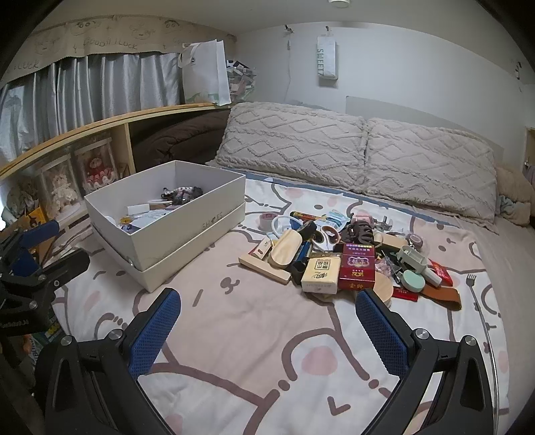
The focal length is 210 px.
The cream packet at column 320, row 275 lies at a distance from the red packet at column 357, row 269 of about 6 cm.
Looking through the camera, the wooden block is about 35 cm away.
The span of the cream packet at column 320, row 275 from edge to edge is 5 cm.
Measured from the camera, the red packet at column 357, row 269 is 29 cm away.
In the comparison between the cream packet at column 320, row 275 and the cartoon-print blanket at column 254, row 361, the closer to the camera is the cartoon-print blanket.
